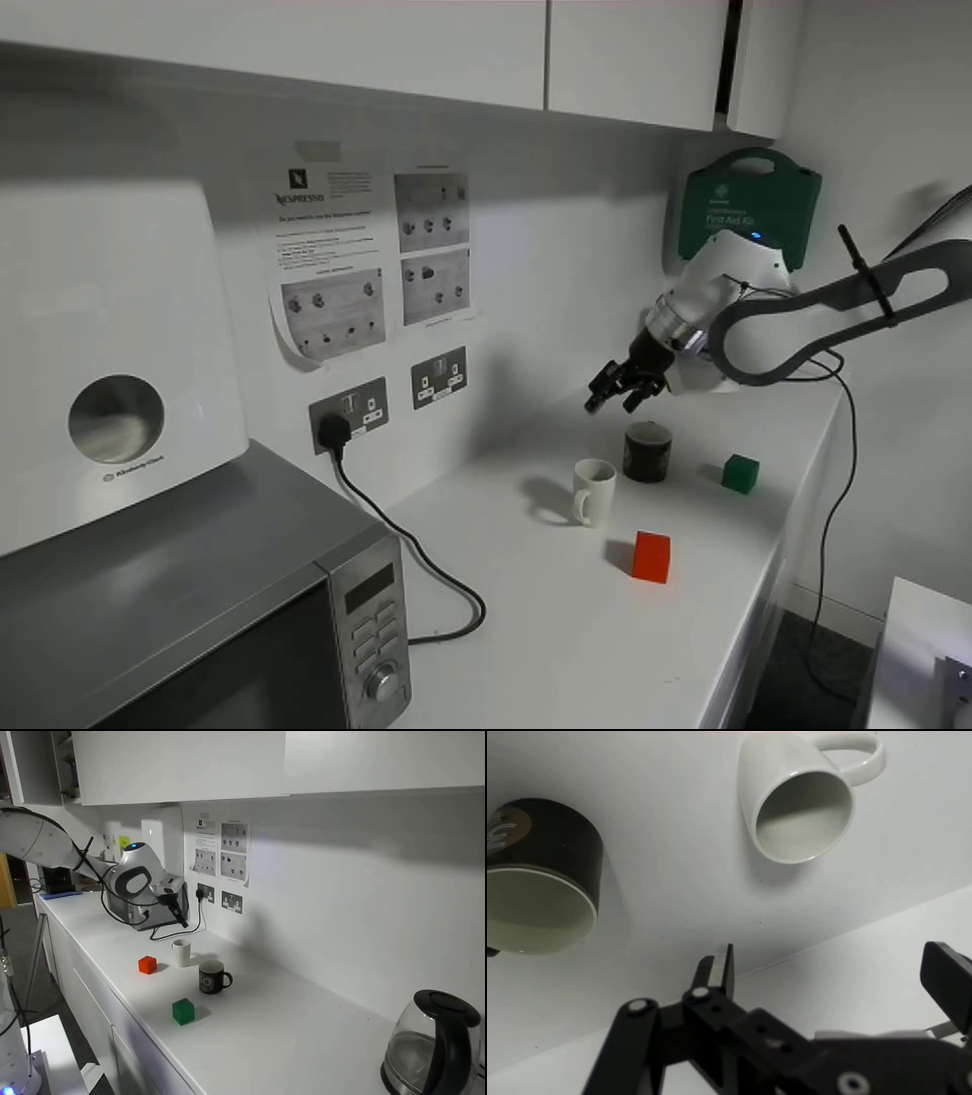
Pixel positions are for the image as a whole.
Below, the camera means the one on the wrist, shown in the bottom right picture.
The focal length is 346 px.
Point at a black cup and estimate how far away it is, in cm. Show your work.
Position in the image: (556, 842)
Opposite edges: (518, 952), (532, 798)
Span in pixels = √((532 − 518)² + (952 − 798)²) = 155 px
Actual span ≈ 12.1 cm
Depth = focal length × actual span ÷ span in pixels = 346 × 12.1 ÷ 155 = 27.0 cm
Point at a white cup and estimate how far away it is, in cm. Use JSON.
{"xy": [768, 781], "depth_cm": 20.9}
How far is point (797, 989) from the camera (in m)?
0.50
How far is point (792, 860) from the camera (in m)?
0.25
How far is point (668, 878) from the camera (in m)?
0.36
